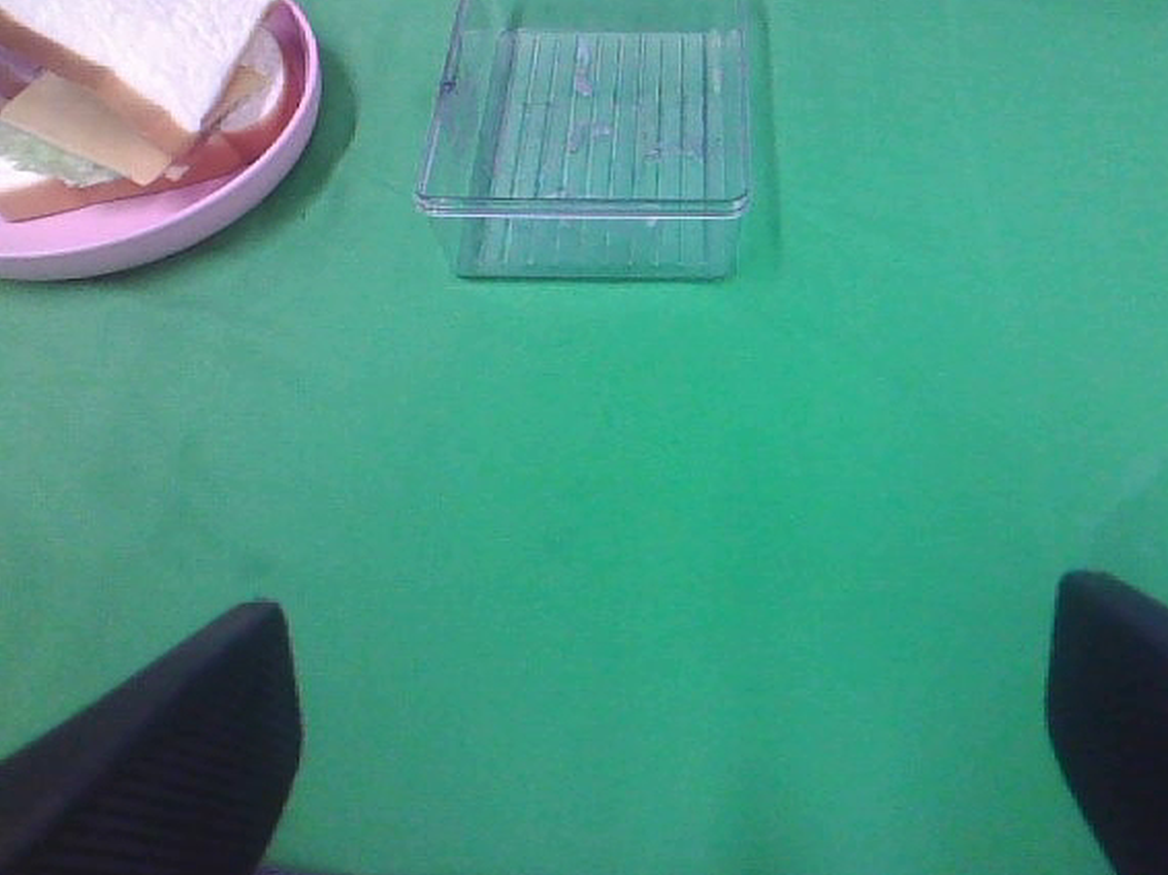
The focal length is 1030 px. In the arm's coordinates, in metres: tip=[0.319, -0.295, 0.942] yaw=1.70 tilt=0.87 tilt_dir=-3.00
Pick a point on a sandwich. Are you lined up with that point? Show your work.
Sandwich: at (143, 60)
Where the gripper would land, going straight down: (654, 844)
Gap right in the image ~ -0.214 m
Gap up in the image ~ 0.303 m
Image right, in the arm's axes = (cos(yaw), sin(yaw)) = (cos(1.70), sin(1.70)) = (-0.129, 0.992)
Image up, in the arm's axes = (-sin(yaw), cos(yaw)) = (-0.992, -0.129)
Move = gap right * image right + gap up * image up = -0.214 * (-0.129, 0.992) + 0.303 * (-0.992, -0.129) = (-0.273, -0.251) m
Target = tip + move = (0.319, -0.295) + (-0.273, -0.251) = (0.046, -0.546) m
Distance to move = sqrt((-0.273)**2 + (-0.251)**2) = 0.371 m
Lined up (within 0.02 m)? 0.371 >= 0.02, so no
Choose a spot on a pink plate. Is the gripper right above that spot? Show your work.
Pink plate: at (114, 236)
Where the gripper would land, going straight down: (654, 844)
Gap right in the image ~ -0.218 m
Gap up in the image ~ 0.229 m
Image right, in the arm's axes = (cos(yaw), sin(yaw)) = (cos(1.70), sin(1.70)) = (-0.129, 0.992)
Image up, in the arm's axes = (-sin(yaw), cos(yaw)) = (-0.992, -0.129)
Move = gap right * image right + gap up * image up = -0.218 * (-0.129, 0.992) + 0.229 * (-0.992, -0.129) = (-0.199, -0.246) m
Target = tip + move = (0.319, -0.295) + (-0.199, -0.246) = (0.120, -0.541) m
Distance to move = sqrt((-0.199)**2 + (-0.246)**2) = 0.316 m
Lined up (within 0.02 m)? 0.316 >= 0.02, so no
